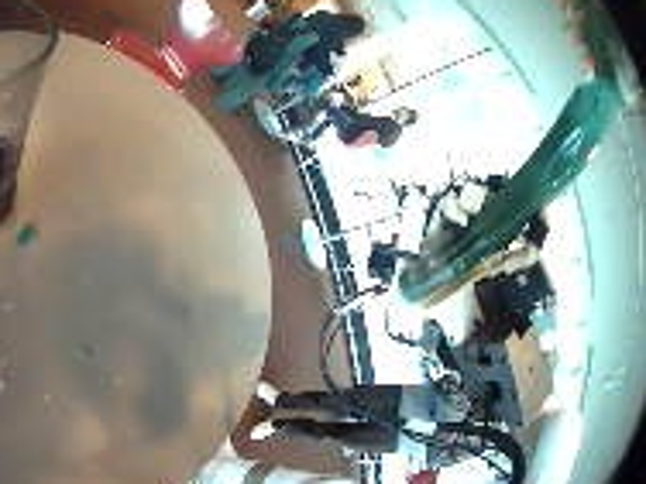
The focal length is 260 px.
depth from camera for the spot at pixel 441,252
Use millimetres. Roughly 186 mm
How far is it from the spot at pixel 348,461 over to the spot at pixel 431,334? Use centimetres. Roughly 355.7 cm
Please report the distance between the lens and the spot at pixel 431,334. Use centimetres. Roughly 19.1 cm
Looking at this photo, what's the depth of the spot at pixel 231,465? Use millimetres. Roughly 372 mm
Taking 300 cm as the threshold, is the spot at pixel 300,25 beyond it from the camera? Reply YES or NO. NO
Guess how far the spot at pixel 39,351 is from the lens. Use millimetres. Roughly 156 mm
